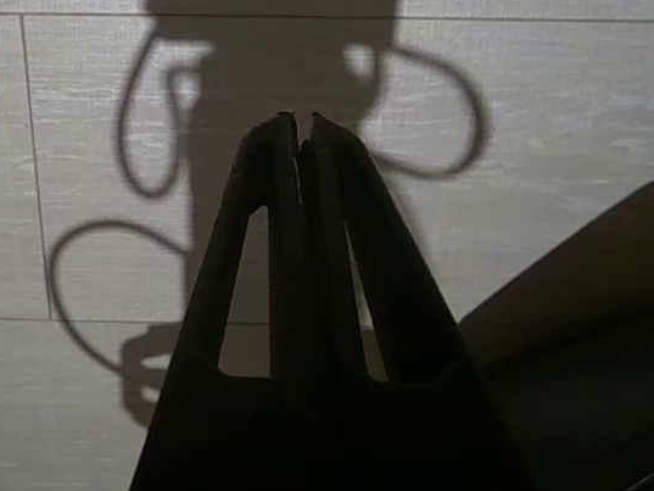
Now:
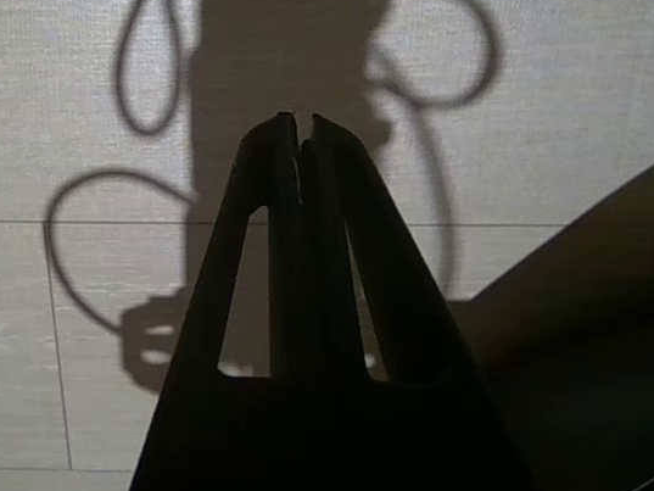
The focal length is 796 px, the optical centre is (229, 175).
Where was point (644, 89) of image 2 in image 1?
out of view
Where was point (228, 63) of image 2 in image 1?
out of view
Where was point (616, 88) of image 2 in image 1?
out of view
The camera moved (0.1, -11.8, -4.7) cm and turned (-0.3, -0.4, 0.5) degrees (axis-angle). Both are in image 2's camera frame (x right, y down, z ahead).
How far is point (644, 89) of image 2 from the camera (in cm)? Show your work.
In image 1: out of view, so can't triangulate
Depth by eye ≈ 44.1 cm
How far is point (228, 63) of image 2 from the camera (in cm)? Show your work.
In image 1: out of view, so can't triangulate
Depth by eye ≈ 44.0 cm
